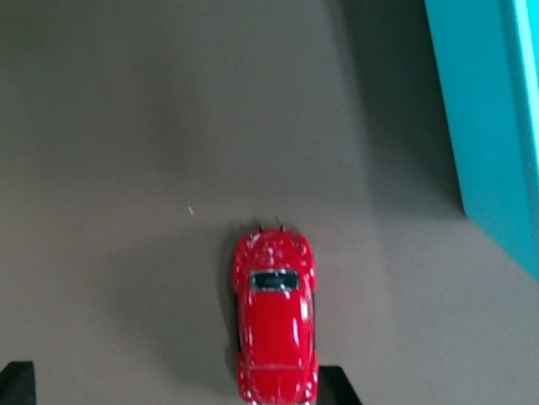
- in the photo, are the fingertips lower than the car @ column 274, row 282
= yes
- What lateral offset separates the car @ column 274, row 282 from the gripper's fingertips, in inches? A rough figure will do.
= right by 2
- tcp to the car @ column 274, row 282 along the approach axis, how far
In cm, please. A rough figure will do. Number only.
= 9
